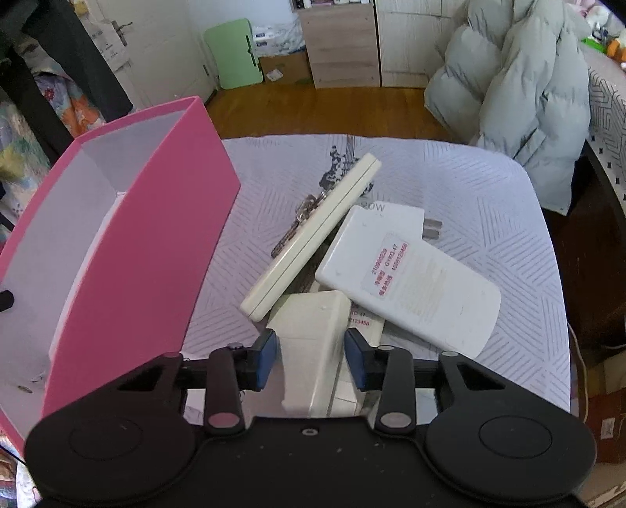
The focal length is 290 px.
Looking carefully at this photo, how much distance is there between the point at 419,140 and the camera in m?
0.27

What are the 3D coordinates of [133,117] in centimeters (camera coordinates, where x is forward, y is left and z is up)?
(21.3, 16.8, 14.8)

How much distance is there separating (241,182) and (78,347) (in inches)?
8.77

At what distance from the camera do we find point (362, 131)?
4.577 ft

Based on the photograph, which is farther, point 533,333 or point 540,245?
point 540,245

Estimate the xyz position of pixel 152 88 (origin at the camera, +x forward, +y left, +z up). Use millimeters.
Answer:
(1326, 953, 1117)

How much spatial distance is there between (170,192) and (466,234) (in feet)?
0.75

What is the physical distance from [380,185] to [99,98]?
85.3 centimetres

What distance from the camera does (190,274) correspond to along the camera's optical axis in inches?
8.39

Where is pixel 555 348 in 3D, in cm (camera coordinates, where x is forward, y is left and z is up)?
(15.7, -18.7, -5.8)

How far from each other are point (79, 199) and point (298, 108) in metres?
1.65

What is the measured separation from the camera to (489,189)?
23.4 cm

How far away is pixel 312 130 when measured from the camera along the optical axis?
1466 millimetres

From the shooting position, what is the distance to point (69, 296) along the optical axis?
0.26 meters

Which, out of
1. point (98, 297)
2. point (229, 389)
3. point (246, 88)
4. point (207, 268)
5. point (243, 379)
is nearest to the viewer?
point (229, 389)

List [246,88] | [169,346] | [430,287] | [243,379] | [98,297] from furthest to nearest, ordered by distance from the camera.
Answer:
[246,88], [169,346], [430,287], [98,297], [243,379]

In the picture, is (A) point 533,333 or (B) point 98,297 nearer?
(B) point 98,297

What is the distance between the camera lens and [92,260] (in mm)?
122

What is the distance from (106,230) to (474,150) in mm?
331

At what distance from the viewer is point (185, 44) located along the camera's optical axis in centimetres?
148.0

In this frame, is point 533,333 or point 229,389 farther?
point 533,333

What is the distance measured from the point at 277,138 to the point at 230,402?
309 millimetres

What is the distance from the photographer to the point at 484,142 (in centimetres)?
52.5
